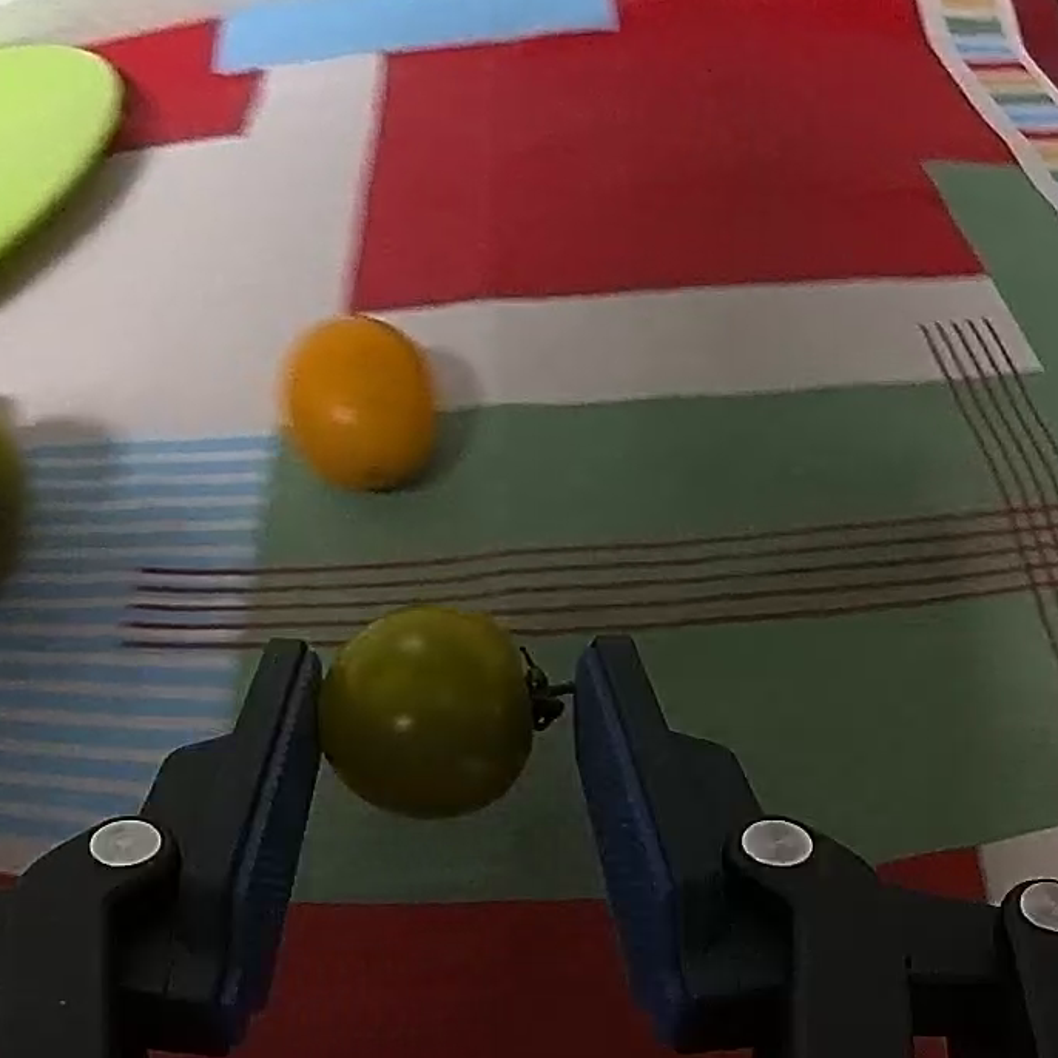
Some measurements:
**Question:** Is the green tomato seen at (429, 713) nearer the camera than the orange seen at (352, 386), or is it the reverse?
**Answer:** green tomato

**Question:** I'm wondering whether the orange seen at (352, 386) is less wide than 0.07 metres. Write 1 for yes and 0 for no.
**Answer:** 1

